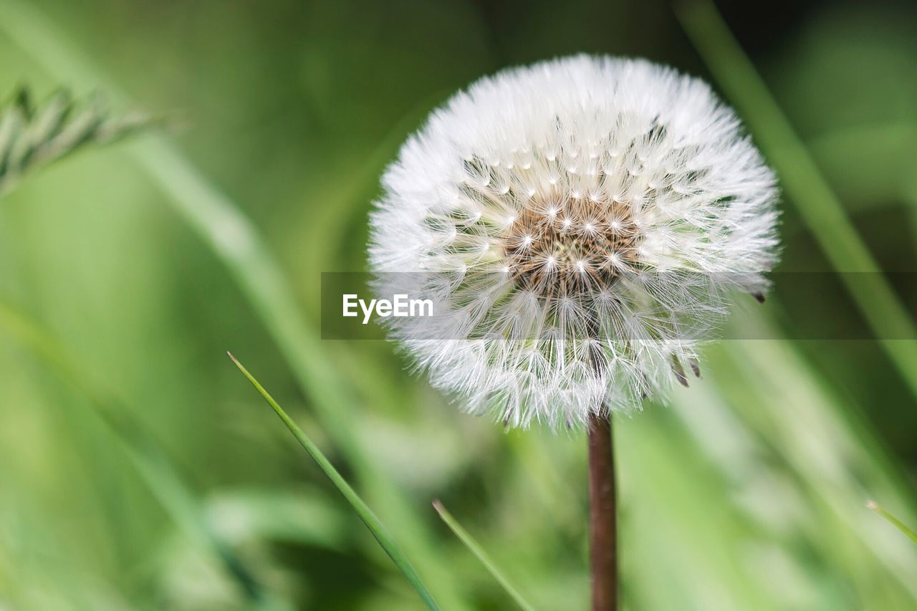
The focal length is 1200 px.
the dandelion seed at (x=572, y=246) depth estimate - 5.2 in
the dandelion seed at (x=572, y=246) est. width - 1.8 in
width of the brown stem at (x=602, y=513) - 0.1 in
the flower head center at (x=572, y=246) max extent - 0.6 in
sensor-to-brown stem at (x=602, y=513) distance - 4.8 in
